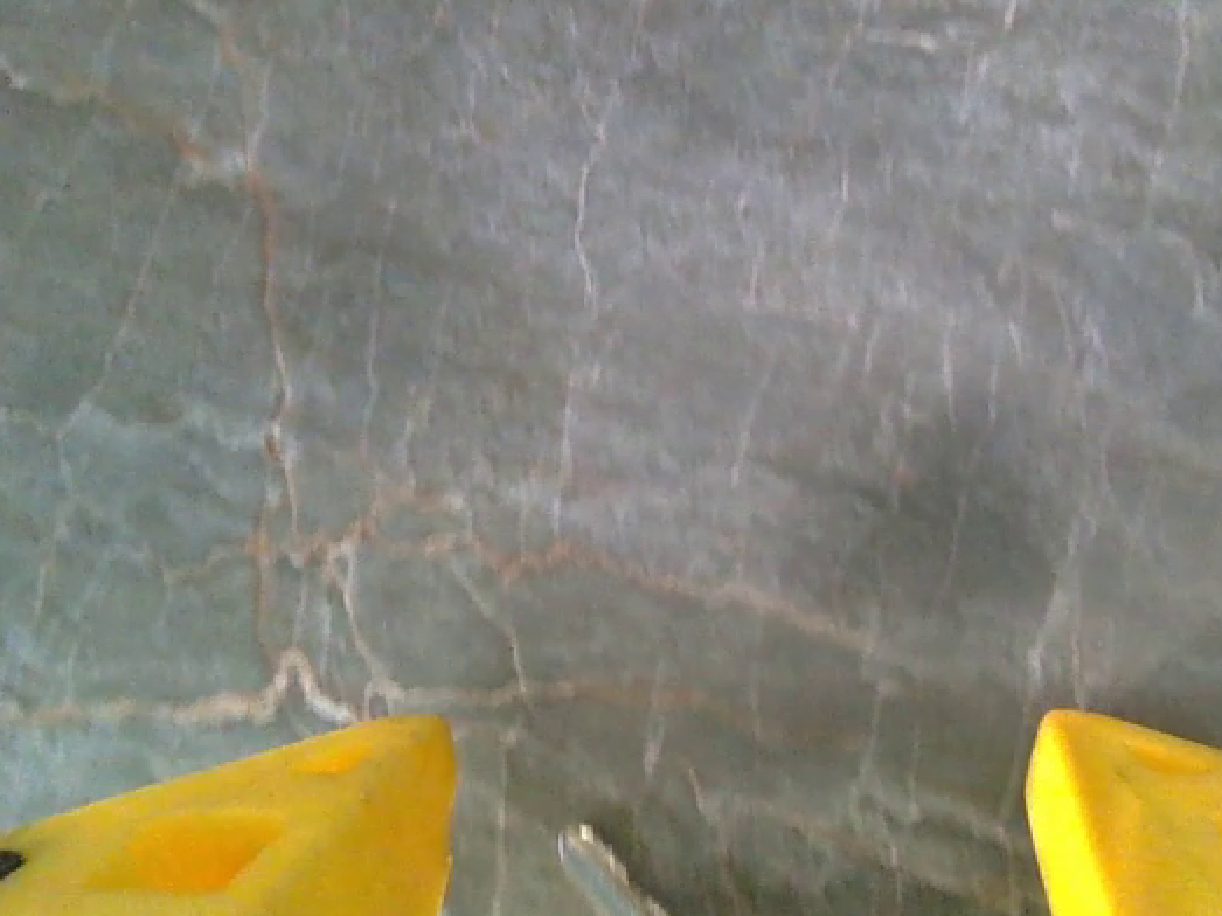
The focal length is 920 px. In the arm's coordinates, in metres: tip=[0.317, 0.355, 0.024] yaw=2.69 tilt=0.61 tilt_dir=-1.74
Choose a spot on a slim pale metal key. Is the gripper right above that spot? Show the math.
Slim pale metal key: at (620, 905)
Spot straight below the gripper: (757, 745)
Gap right in the picture ~ -0.015 m
Gap up in the picture ~ -0.017 m
Picture right, in the arm's axes = (cos(yaw), sin(yaw)) = (cos(2.69), sin(2.69)) = (-0.900, 0.436)
Picture up, in the arm's axes = (-sin(yaw), cos(yaw)) = (-0.436, -0.900)
Move = gap right * picture right + gap up * picture up = -0.015 * (-0.900, 0.436) + (-0.017) * (-0.436, -0.900) = (0.021, 0.009) m
New position = tip + move = (0.317, 0.355) + (0.021, 0.009) = (0.338, 0.364) m
Distance to move = sqrt(0.021**2 + 0.009**2) = 0.023 m
Lined up (within 0.02 m)? 0.023 >= 0.02, so no
